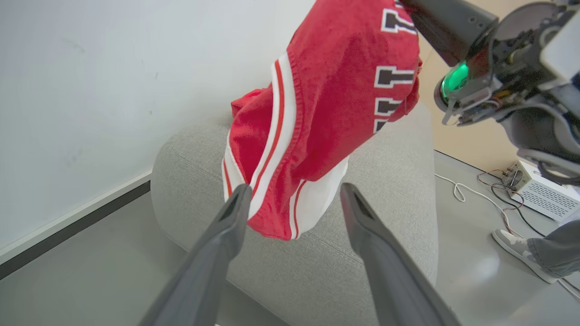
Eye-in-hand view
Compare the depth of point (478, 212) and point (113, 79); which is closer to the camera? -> point (113, 79)
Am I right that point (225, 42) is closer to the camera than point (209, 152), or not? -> no
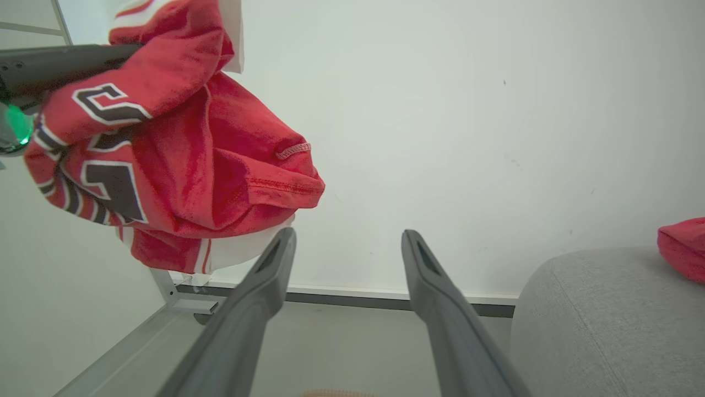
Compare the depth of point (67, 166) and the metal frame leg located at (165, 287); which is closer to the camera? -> point (67, 166)
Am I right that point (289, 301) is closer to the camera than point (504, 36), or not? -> no
